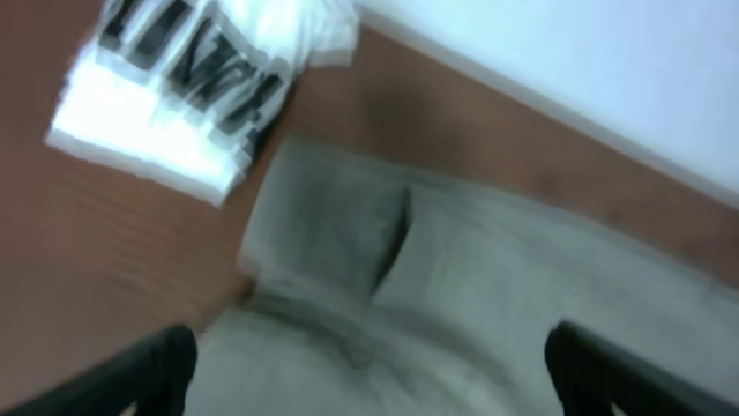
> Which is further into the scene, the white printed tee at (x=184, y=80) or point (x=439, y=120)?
point (x=439, y=120)
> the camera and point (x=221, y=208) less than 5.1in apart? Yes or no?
No
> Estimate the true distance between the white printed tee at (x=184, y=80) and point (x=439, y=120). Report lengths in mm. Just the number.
240
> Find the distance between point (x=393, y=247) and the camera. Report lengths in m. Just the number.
0.344
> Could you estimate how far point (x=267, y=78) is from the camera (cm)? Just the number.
31.9
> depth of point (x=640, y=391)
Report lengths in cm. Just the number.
6.4
